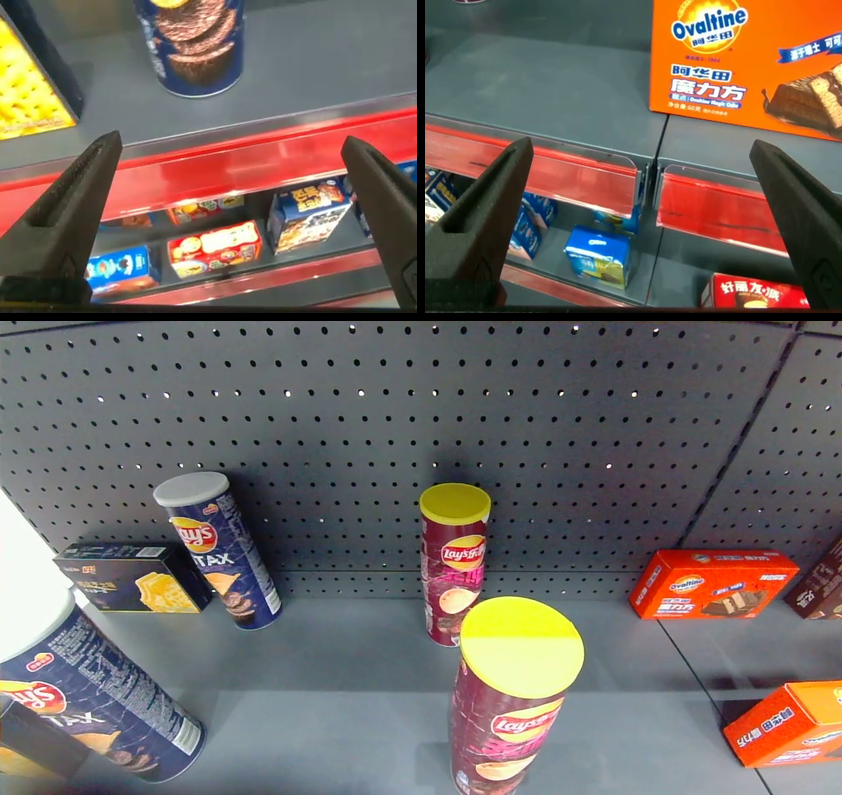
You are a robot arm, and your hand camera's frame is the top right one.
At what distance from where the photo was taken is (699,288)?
1.641 feet

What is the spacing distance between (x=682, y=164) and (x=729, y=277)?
1.015ft

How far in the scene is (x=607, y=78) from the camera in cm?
26.1

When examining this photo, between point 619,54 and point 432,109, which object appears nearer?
point 432,109

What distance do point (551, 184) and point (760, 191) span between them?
0.491 ft

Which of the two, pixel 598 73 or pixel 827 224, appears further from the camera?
pixel 598 73

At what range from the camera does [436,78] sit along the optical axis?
0.267m

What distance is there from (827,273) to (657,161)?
13.0 centimetres

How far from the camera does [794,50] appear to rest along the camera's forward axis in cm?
16.6

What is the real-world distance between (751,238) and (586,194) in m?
0.119

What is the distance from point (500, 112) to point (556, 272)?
1.234 feet

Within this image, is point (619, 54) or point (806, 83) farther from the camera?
point (619, 54)

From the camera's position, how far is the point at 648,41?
0.302 m

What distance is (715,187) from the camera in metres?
0.183

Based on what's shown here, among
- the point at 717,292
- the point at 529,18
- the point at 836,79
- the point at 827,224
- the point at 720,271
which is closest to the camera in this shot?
the point at 827,224

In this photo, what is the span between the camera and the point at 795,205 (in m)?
0.093

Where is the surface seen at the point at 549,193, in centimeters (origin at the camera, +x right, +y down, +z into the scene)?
(-6.7, 3.0, 22.5)

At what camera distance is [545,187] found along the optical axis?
8.83 inches

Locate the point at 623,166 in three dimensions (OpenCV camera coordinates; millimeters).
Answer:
(-7, 7, 200)

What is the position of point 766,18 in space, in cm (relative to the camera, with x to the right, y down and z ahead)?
(7.4, -7.6, 15.8)

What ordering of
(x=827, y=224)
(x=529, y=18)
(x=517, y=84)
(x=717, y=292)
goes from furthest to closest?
(x=717, y=292) → (x=529, y=18) → (x=517, y=84) → (x=827, y=224)

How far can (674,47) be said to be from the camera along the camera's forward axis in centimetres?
18.5

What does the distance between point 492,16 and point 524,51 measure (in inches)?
4.27
